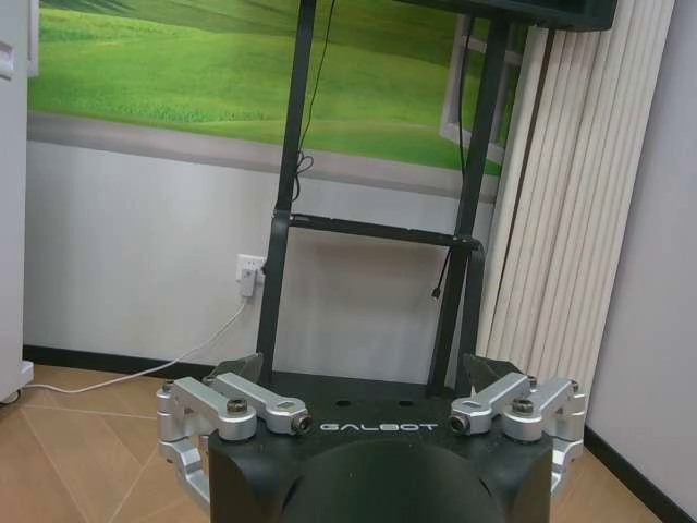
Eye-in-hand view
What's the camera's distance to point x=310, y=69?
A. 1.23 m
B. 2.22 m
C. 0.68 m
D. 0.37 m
A
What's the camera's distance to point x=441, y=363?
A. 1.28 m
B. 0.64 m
A
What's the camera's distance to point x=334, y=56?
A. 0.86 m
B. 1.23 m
B
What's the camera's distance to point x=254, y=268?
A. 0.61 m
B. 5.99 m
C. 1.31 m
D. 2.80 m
C
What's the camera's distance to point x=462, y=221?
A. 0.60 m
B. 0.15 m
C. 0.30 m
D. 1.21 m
D
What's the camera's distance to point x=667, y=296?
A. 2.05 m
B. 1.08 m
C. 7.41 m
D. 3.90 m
B
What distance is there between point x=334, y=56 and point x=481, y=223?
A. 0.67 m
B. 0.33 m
A
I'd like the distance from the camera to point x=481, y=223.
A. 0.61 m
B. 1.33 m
B
